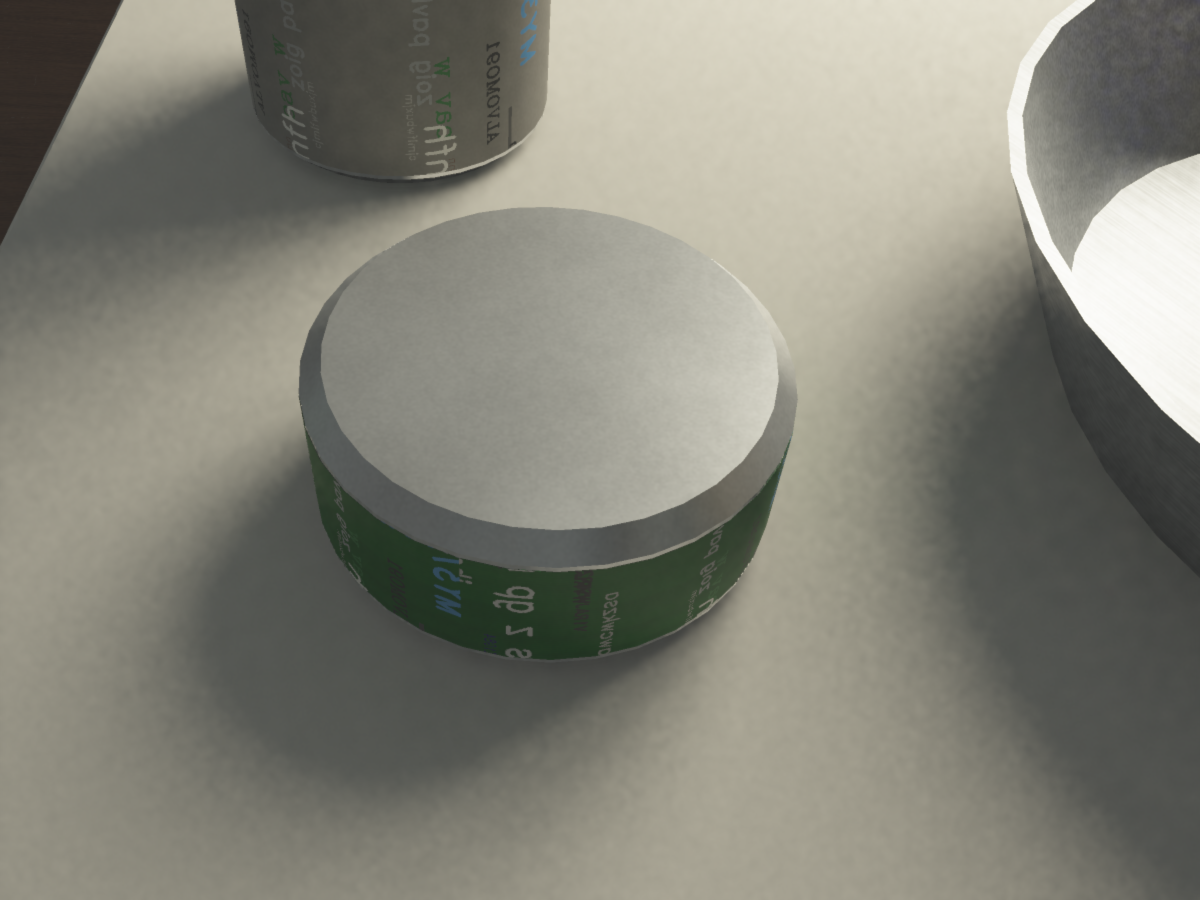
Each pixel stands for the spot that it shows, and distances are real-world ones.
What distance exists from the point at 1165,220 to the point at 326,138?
0.202 m

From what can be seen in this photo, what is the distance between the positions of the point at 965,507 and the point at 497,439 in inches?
3.86

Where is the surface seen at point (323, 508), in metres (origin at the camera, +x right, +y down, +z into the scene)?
(-0.047, 0.010, 0.202)

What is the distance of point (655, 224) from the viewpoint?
0.918 feet

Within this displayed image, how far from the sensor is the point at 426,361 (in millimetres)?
196

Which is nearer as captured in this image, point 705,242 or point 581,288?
point 581,288

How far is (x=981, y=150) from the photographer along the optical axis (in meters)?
0.310

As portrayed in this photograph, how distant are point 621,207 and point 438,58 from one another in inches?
2.17

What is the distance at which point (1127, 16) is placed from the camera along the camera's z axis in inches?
11.11

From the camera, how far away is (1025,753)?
0.640ft

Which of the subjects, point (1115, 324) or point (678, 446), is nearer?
point (678, 446)

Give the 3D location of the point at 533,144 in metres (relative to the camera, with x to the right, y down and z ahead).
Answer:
(-0.017, -0.077, 0.298)

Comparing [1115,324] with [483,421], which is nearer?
[483,421]

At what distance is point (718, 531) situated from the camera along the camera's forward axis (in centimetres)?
18.4

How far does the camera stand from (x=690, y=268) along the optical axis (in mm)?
216

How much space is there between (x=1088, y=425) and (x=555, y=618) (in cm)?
12.0

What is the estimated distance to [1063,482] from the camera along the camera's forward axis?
9.25 inches
